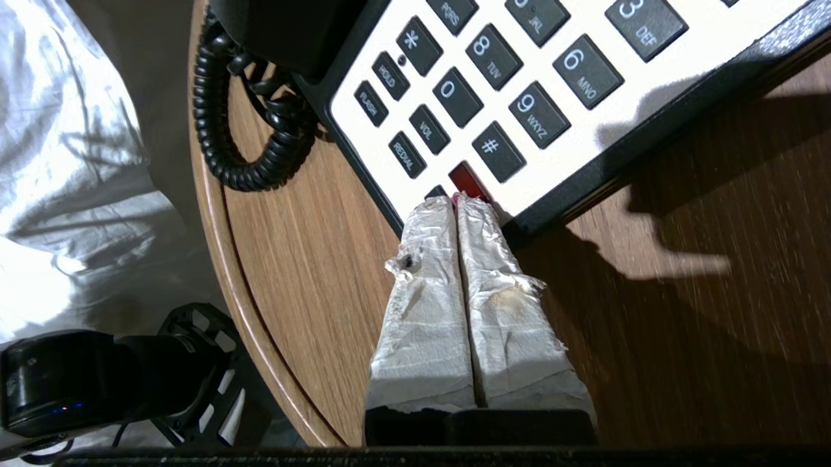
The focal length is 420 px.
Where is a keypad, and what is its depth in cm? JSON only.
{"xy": [495, 59], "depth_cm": 11.1}
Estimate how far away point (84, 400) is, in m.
0.35
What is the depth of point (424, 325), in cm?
8.2
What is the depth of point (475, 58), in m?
0.11
